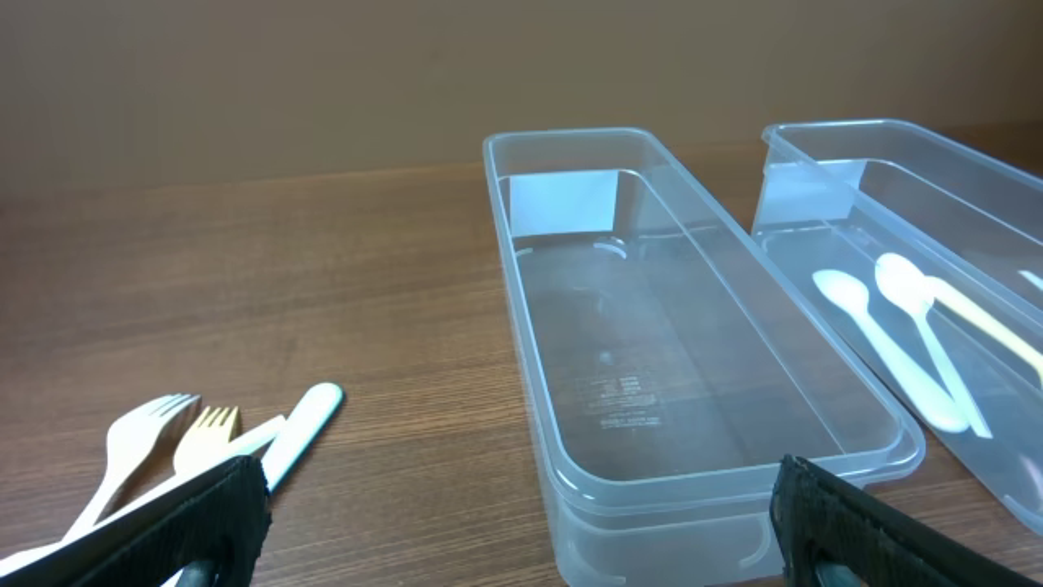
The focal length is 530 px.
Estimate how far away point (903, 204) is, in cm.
43.7
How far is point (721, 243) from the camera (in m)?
0.309
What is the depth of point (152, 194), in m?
0.553
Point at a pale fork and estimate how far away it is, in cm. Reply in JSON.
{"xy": [154, 421], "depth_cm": 29.3}
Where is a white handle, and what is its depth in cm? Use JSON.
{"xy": [932, 401], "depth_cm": 30.3}
